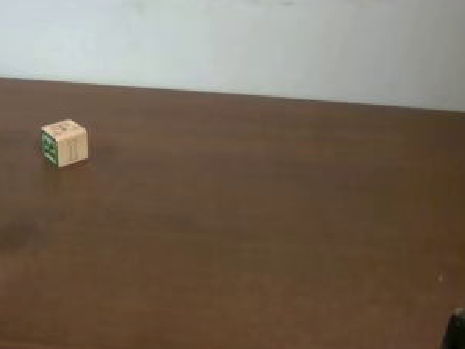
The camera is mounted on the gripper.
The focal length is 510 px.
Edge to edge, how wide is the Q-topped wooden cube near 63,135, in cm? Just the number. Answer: 4.1
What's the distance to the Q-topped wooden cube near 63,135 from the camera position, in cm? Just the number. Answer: 44.9
